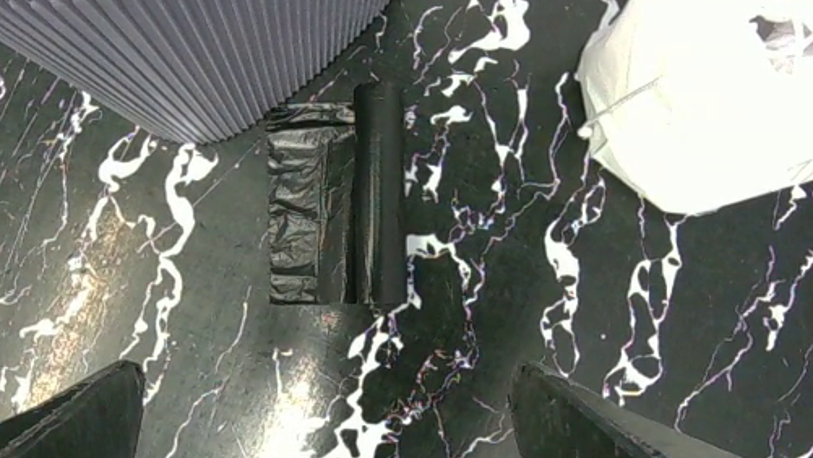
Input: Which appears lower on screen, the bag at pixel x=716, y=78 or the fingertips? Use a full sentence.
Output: In the shot, the fingertips appear lower than the bag at pixel x=716, y=78.
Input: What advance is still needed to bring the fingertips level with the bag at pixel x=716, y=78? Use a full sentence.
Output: The bag at pixel x=716, y=78 lies ahead of the gripper tips, along the gripper axis, by 168 mm.
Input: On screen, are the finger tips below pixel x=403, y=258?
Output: Yes.
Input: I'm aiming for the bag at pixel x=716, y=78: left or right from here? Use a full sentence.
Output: For alignment with the bag at pixel x=716, y=78, the direction of travel is right.
